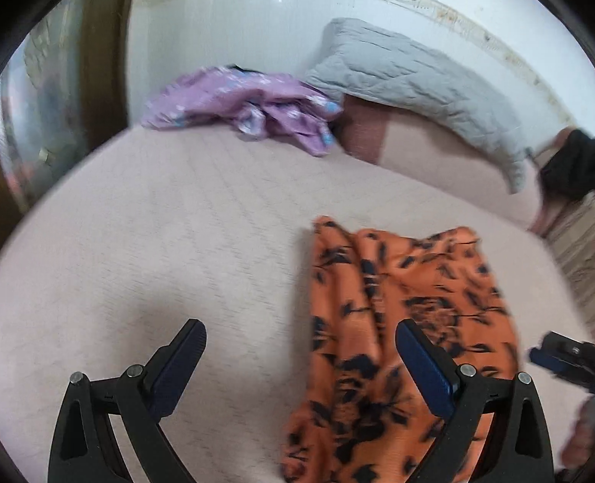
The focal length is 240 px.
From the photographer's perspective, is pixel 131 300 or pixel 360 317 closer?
pixel 360 317

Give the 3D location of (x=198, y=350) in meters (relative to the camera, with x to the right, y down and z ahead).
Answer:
(-0.047, 0.051, 0.096)

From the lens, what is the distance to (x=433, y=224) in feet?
1.12

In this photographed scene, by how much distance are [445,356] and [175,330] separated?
0.584ft

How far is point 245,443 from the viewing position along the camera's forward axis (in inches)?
4.25

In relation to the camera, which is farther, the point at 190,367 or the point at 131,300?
the point at 131,300

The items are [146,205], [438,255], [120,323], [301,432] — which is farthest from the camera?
[146,205]

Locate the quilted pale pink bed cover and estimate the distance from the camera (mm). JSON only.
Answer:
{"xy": [166, 237], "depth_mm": 222}

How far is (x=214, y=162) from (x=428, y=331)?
35.9cm

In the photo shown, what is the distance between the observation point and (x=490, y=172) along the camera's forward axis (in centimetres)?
44.1

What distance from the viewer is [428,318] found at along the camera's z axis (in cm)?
15.6

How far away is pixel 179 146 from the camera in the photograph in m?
0.37

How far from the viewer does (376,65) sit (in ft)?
1.14

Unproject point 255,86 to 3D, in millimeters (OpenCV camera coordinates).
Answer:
(-76, -280, 351)

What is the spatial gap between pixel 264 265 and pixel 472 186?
579 mm

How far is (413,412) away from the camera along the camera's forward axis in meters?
0.09

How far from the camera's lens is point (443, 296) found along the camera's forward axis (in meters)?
0.18

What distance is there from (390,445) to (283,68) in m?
0.89
